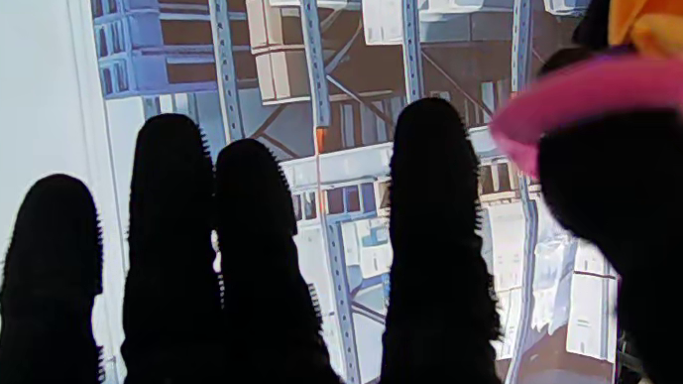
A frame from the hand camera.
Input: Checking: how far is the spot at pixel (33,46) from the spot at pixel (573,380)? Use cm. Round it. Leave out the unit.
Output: 101
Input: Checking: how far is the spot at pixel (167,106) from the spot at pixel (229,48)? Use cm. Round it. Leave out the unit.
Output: 8
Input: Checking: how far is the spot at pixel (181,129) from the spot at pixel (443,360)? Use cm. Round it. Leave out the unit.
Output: 7
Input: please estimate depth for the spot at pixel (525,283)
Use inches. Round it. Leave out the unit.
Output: 33
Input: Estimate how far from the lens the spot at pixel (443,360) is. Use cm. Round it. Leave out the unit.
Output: 10
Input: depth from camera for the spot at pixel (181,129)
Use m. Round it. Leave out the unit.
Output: 0.12
